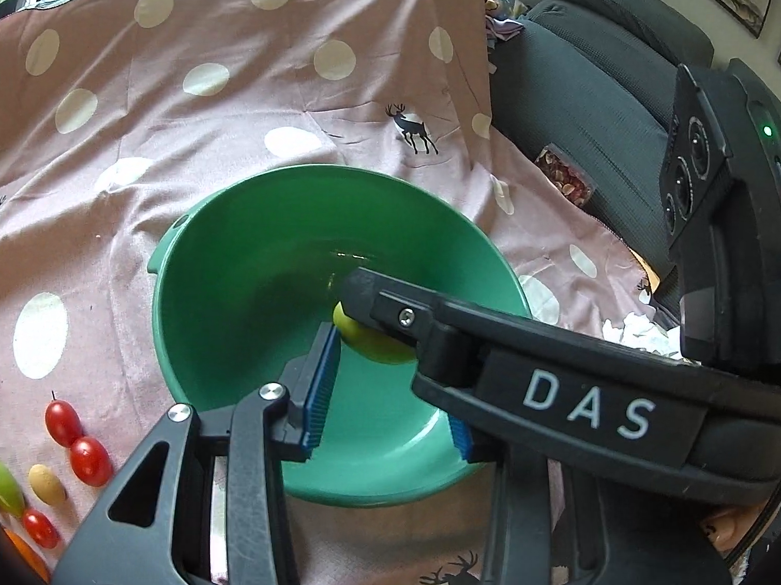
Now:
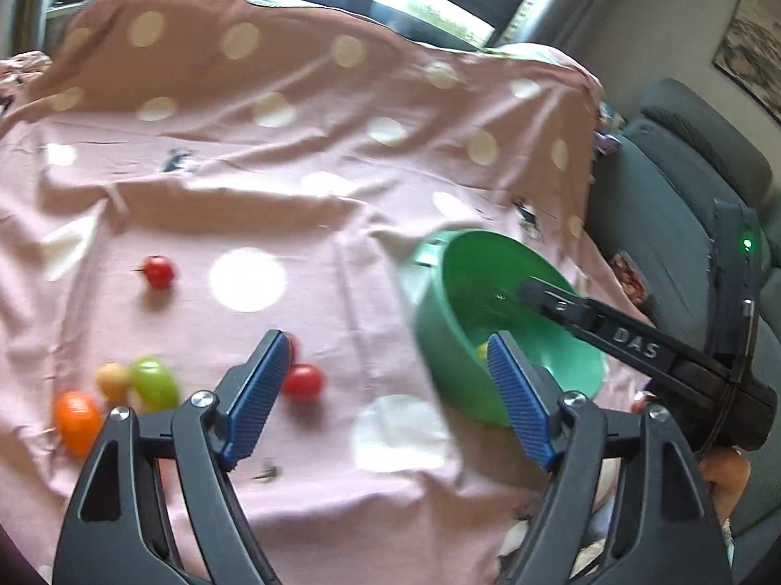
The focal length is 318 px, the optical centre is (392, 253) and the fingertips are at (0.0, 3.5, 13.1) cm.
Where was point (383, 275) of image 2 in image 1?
[145, 286]
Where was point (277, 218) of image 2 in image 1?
[55, 246]
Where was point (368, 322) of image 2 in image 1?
[134, 363]
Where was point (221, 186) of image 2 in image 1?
[3, 236]
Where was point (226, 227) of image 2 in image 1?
[19, 279]
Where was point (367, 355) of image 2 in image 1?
[138, 412]
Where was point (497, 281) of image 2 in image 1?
[348, 235]
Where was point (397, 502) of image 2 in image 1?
out of view
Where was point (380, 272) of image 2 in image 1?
[142, 282]
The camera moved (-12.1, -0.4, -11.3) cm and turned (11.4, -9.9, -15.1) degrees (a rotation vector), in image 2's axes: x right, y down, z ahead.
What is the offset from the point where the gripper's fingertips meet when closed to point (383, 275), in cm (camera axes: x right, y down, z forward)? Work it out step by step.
Same point in image 1: (145, 286)
Lens distortion: too large to triangulate
Depth by eye ≈ 28.8 cm
Right of the camera = (x - centre x) * depth / focal length = (383 - 392) * 28.8 / 318 = -0.8 cm
Down from the camera = (y - centre y) * depth / focal length = (275 - 253) * 28.8 / 318 = 2.0 cm
From the fingertips = (right, down, depth) - fingertips = (-0.8, 2.0, 28.8) - (0.0, 3.5, 13.1) = (-0.8, -1.5, 15.7) cm
Between the fingers? no
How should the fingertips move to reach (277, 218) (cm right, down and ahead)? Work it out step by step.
Same point in image 1: (55, 246)
Lens distortion: too large to triangulate
Depth by eye ≈ 30.3 cm
Right of the camera ≈ -11.6 cm
Down from the camera ≈ -3.5 cm
From the fingertips = (right, down, depth) - fingertips = (-11.6, -3.5, 30.3) - (0.0, 3.5, 13.1) = (-11.6, -7.0, 17.2) cm
Between the fingers? no
